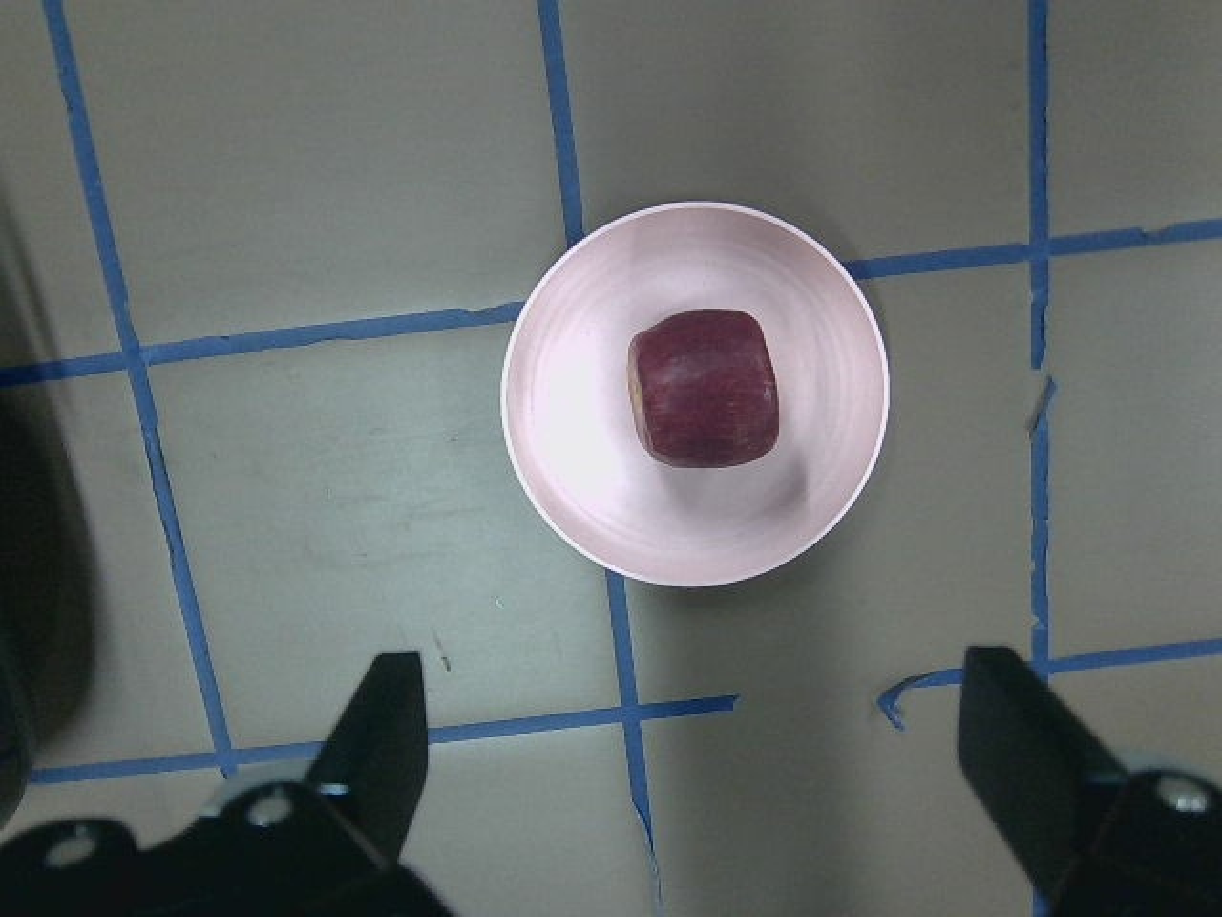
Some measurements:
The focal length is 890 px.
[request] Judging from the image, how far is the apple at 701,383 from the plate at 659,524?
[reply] ~11 cm
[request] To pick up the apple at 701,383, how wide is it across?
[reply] ~7 cm
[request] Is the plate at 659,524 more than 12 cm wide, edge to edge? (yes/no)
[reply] Yes
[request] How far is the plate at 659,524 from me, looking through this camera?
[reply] ~48 cm
